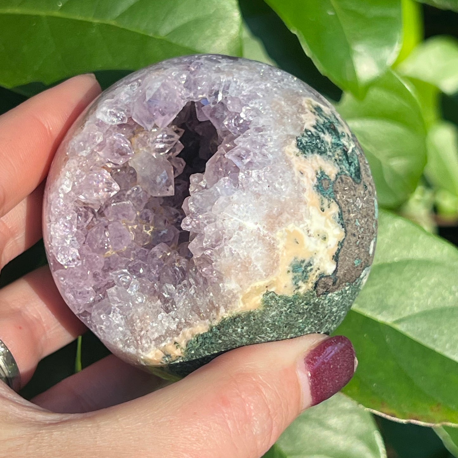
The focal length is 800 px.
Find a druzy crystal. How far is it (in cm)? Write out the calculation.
Location: (208, 210)
Edges: (46, 240), (371, 183)
Apparent size = √((371 − 46)² + (240 − 183)²) = 330 px
Real size ≈ 7.2 cm
Distance = focal length × real size ÷ apparent size = 800 × 7.2 ÷ 330 = 17.5 cm
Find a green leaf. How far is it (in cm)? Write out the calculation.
Location: (389, 136)
Edges: (377, 80), (403, 201)
Apparent size = √((403 − 377)² + (201 − 80)²) = 124 px
Real size ≈ 3.6 cm
Distance = focal length × real size ÷ apparent size = 800 × 3.6 ÷ 124 = 23.2 cm
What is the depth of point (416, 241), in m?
0.215
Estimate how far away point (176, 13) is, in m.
0.204
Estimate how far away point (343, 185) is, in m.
0.171
